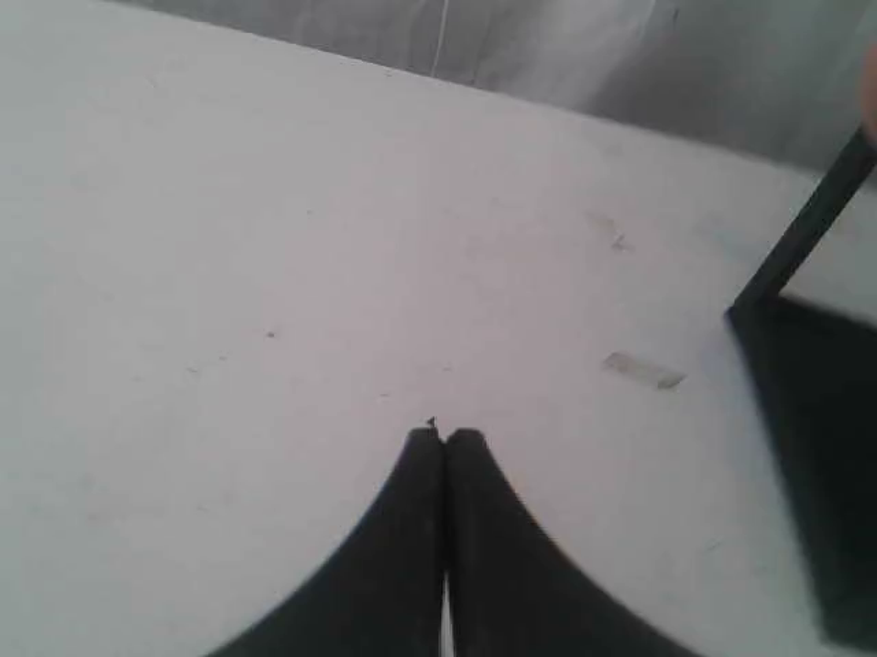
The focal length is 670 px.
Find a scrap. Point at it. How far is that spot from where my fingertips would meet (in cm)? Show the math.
Where the fingertips would meet: at (446, 477), depth: about 12.0 cm
Scrap: at (644, 371), depth: about 41.8 cm
Forward = object depth - fingertip depth = 41.8 - 12.0 = 29.8 cm
Right of the fingertips: about 12.7 cm
Down from the fingertips: about 1.4 cm
Straight-line distance = sqrt(forward^2 + right^2 + down^2) = sqrt(29.8^2 + 12.7^2 + 1.4^2) = 32.4 cm
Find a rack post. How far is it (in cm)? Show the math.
Position in the image: (809, 226)
Opposite edges: (796, 215), (823, 236)
Span in pixels = sqrt((823 - 796)^2 + (236 - 215)^2) = 34 px
Real span: about 2.1 cm
Depth = focal length * real span / span in pixels = 670 * 2.1 / 34 = 41.4 cm
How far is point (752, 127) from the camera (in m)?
0.801
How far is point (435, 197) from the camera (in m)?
0.513
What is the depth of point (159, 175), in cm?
42.7
